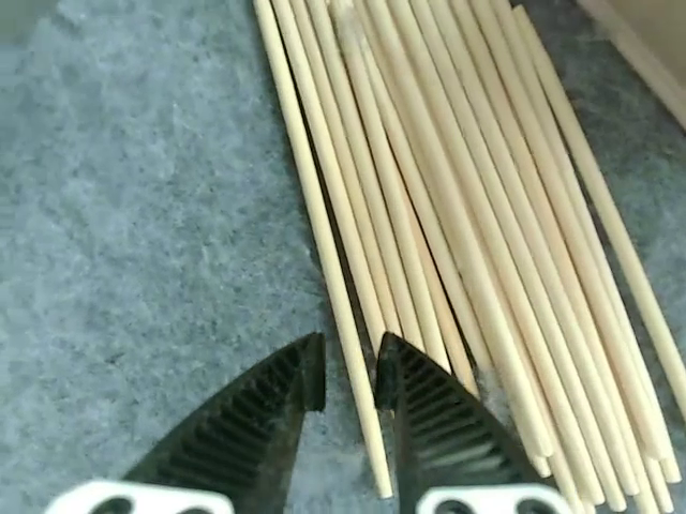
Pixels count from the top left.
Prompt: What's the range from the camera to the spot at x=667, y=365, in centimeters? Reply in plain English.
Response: Measured from the camera, the spot at x=667, y=365 is 15 cm away.

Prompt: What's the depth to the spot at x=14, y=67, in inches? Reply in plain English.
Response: The distance from the camera to the spot at x=14, y=67 is 6 in.

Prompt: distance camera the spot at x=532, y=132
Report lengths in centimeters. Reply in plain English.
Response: The camera sees the spot at x=532, y=132 at a depth of 16 cm.

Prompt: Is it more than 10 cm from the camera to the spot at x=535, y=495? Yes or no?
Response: No

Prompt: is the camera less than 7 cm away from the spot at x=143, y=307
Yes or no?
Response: No

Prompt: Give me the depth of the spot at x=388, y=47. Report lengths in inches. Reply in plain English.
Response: In camera coordinates, the spot at x=388, y=47 has a depth of 6 in.

